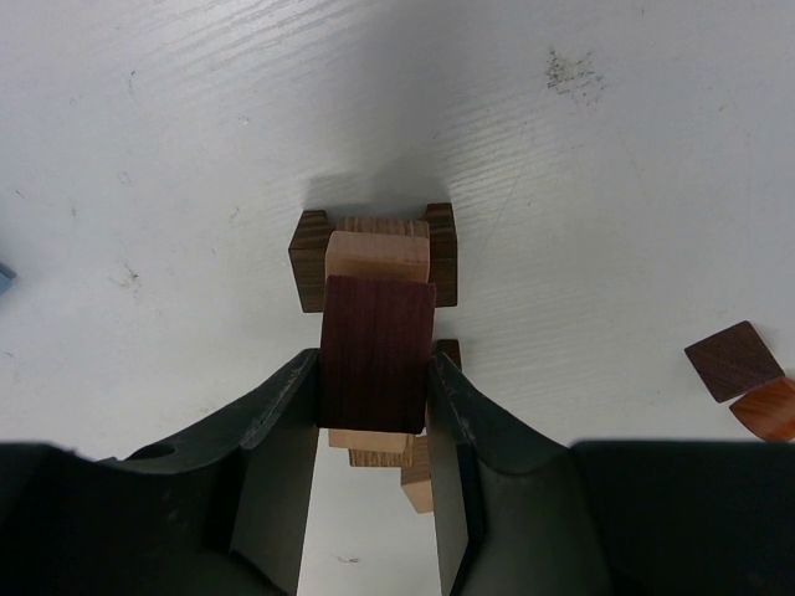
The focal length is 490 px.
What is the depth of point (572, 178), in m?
0.183
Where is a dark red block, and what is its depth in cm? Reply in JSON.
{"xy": [377, 338], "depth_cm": 13.5}
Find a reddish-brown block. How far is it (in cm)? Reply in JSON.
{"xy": [733, 360], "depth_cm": 22.3}
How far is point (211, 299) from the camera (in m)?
0.223
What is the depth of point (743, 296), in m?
0.213
